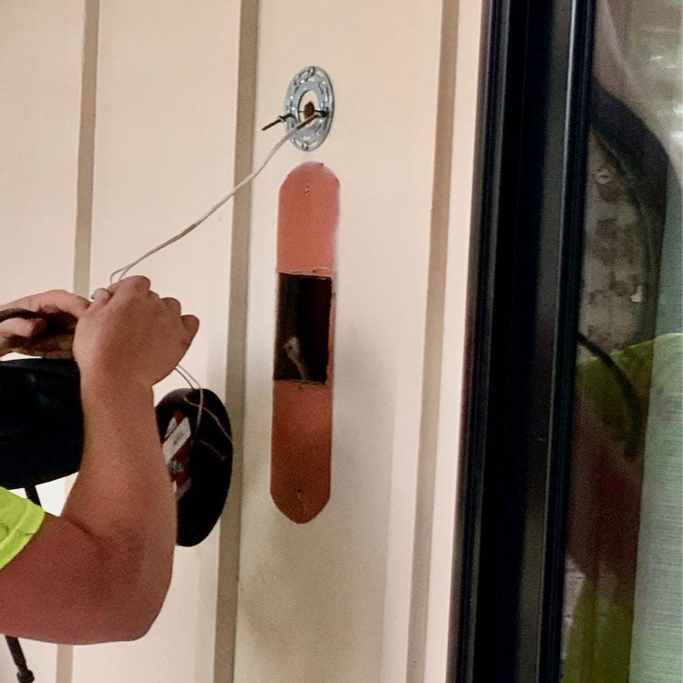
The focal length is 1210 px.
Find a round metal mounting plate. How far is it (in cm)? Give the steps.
Location: (304, 96)
Edge pixels: (308, 151), (311, 66)
Span in pixels = sqrt((311 - 308)^2 + (151 - 66)^2) = 85 px
Real span ≈ 10.6 cm
Depth = focal length * real span / span in pixels = 1210 * 10.6 / 85 = 150.9 cm
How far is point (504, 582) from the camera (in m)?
1.33
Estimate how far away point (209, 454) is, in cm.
161.4
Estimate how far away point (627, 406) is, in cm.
126.9
